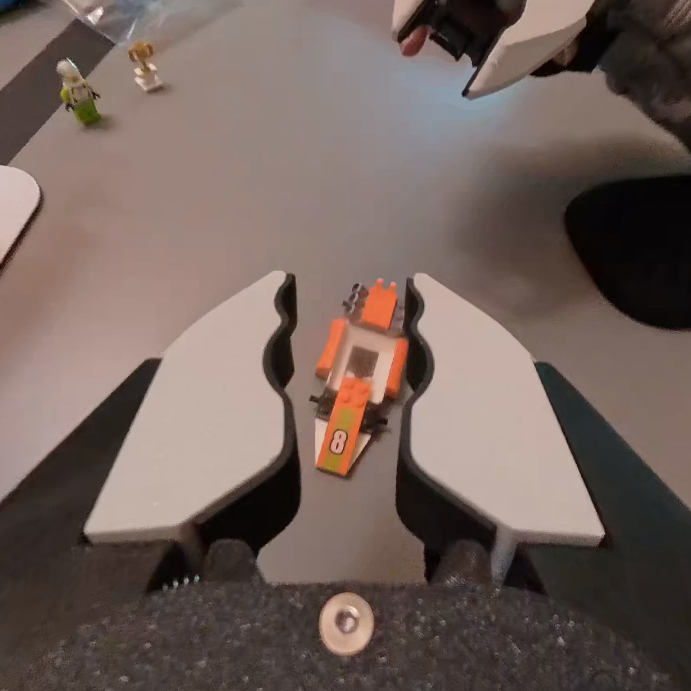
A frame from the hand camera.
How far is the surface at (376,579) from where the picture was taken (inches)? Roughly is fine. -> Approximately 9 inches.
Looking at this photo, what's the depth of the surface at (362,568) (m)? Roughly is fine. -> Approximately 0.23 metres.
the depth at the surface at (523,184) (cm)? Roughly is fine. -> Approximately 36 centimetres.
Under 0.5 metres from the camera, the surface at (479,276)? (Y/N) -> Y.
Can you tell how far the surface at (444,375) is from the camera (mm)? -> Approximately 90 millimetres.
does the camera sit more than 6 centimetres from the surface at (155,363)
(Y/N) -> Y.
